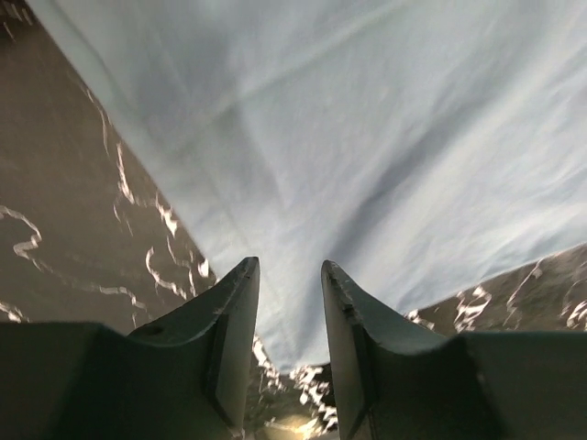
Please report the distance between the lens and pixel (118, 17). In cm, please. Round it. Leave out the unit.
12
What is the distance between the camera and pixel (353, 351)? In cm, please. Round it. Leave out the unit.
7
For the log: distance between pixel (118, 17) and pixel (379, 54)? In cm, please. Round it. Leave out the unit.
10
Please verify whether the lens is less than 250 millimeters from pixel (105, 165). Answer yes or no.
Yes
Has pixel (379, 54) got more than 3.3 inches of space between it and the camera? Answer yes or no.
Yes
